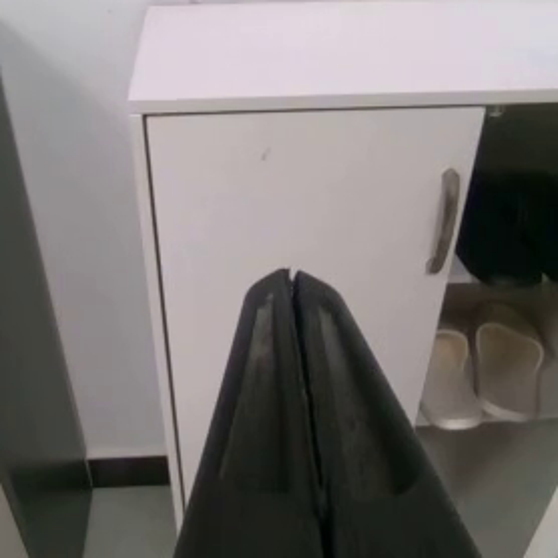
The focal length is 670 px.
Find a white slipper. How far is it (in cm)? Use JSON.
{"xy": [510, 350], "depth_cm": 84.6}
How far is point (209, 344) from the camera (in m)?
0.600
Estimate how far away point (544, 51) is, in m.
0.545
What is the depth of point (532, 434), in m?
0.920
